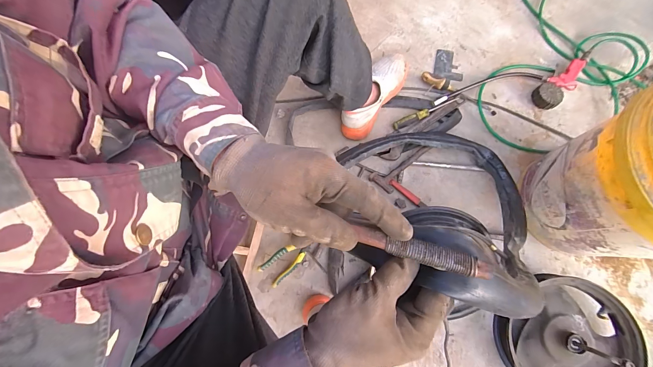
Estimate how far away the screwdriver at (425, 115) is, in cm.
81.4
